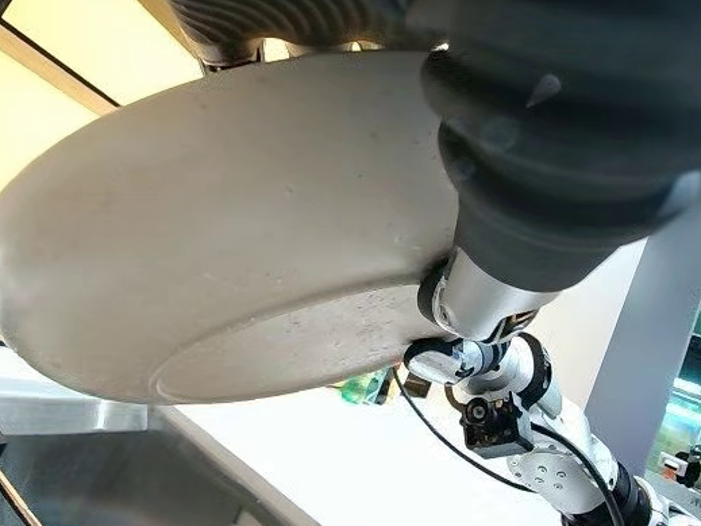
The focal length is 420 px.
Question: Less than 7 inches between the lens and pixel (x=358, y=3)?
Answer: yes

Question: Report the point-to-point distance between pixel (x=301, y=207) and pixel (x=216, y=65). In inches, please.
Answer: approx 1.6 inches

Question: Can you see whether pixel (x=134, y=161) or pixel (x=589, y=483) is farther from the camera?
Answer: The farther one is pixel (x=589, y=483).

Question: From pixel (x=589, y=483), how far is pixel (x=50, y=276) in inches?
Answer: I'd say 12.9 inches.

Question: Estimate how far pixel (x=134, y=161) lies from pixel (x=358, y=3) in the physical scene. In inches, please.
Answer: I'd say 1.9 inches.

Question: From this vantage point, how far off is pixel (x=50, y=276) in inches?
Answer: Depth: 3.4 inches.

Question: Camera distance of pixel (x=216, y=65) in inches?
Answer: Its depth is about 3.7 inches.

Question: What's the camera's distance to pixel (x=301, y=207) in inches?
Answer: Its depth is about 3.2 inches.

